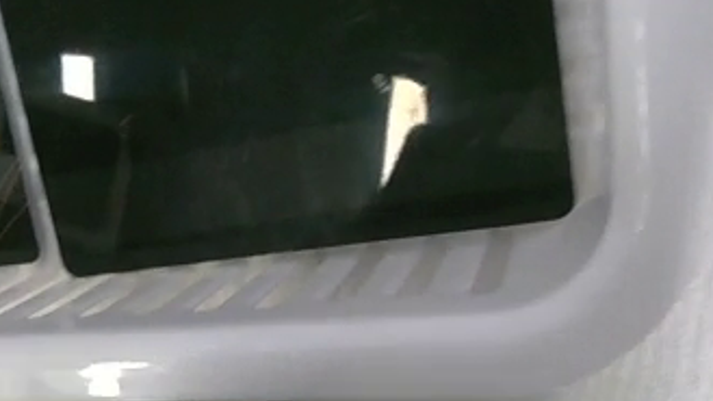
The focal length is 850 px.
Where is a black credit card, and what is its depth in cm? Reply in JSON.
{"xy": [304, 59], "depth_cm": 12.7}
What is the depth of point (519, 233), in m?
0.12
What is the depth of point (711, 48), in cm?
10.8
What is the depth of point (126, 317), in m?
0.12
